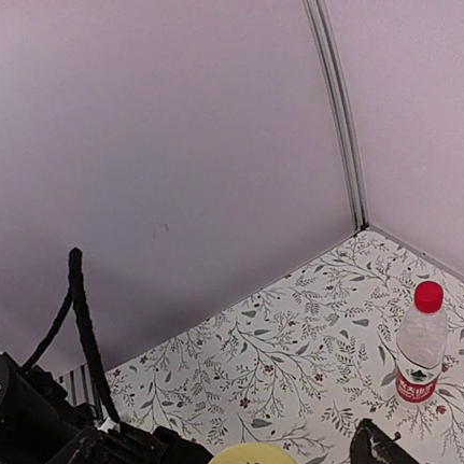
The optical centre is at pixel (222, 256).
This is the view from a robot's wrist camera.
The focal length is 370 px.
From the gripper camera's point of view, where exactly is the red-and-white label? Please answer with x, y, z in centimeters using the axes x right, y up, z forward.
(24.1, -15.7, 39.5)
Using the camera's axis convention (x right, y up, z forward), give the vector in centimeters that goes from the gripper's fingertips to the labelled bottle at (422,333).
(21.7, -3.1, 26.1)
